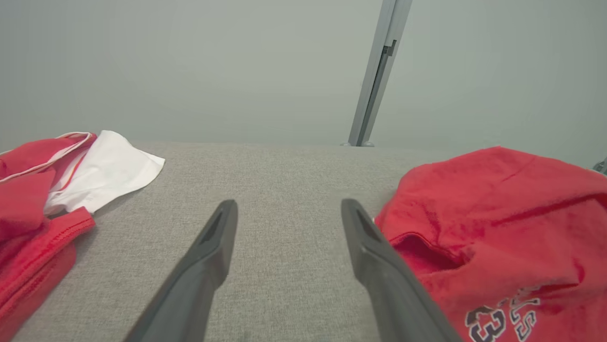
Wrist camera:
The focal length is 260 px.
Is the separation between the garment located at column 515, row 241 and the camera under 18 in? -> yes
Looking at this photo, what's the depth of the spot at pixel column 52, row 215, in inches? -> 7.9 in
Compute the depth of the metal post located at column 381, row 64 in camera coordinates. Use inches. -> 26.4 in
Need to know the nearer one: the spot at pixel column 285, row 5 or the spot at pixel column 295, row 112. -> the spot at pixel column 285, row 5
